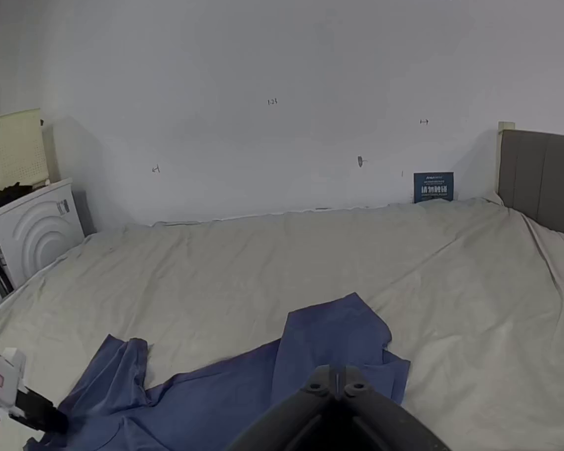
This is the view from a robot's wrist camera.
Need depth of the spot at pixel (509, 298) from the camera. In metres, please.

approx. 0.370 m

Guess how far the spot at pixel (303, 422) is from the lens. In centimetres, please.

approx. 6.8 cm

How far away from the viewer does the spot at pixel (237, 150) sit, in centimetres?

approx. 119.7 cm

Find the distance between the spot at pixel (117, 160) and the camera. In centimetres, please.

approx. 136.7 cm

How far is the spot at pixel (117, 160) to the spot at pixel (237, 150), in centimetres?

approx. 72.8 cm

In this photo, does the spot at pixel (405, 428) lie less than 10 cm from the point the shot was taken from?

yep

